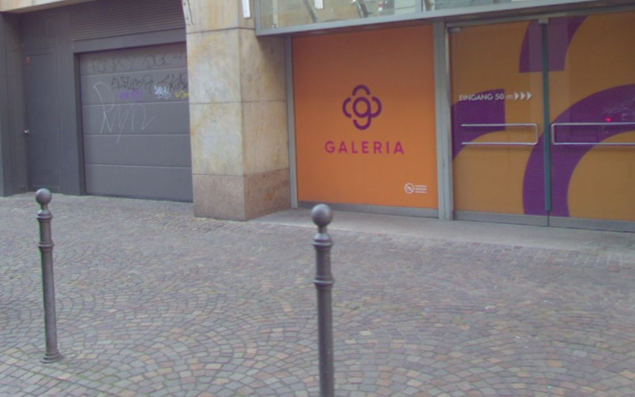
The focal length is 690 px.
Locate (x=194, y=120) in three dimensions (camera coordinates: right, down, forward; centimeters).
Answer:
(-178, -109, 980)

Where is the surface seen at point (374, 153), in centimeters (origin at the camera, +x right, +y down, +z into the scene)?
(69, -55, 872)

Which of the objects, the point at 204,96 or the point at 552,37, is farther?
the point at 204,96

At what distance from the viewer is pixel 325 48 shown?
883cm

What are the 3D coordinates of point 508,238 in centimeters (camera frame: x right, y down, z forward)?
(193, 38, 733)

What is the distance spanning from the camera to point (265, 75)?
28.6 feet

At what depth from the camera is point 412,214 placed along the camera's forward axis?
8.56m

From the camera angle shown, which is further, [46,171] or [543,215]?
[46,171]

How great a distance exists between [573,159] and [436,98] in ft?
5.31

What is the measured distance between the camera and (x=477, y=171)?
26.6ft

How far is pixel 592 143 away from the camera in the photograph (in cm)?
739

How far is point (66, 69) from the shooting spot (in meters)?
10.8

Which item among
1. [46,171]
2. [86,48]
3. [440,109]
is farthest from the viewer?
[46,171]

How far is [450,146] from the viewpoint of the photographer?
817 cm

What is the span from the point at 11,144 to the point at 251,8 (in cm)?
554

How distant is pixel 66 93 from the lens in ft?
35.9

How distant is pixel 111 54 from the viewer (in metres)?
10.5

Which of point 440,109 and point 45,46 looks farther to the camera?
point 45,46

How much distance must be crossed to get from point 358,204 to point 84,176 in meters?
4.86

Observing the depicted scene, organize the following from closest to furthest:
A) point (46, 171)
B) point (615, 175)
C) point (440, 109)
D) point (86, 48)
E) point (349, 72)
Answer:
point (615, 175)
point (440, 109)
point (349, 72)
point (86, 48)
point (46, 171)

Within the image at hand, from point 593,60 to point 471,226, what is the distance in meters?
2.13

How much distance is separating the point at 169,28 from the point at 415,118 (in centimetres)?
383

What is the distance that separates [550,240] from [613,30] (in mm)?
2173
